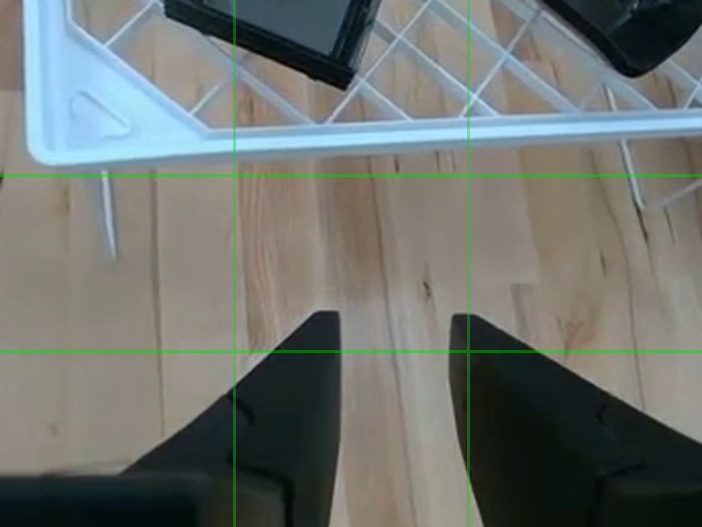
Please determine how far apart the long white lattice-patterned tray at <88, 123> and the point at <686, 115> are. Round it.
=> 0.22m.
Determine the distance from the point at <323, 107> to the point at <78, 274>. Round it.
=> 0.17m.
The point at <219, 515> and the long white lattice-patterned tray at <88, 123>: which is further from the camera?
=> The long white lattice-patterned tray at <88, 123>.
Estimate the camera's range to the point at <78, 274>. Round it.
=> 0.33m.
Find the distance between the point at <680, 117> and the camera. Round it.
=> 0.25m.
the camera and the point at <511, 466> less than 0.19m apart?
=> Yes.
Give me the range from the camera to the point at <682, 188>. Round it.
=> 0.44m.
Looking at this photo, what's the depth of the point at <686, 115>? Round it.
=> 0.26m.
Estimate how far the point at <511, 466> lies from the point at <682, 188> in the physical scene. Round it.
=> 0.42m.
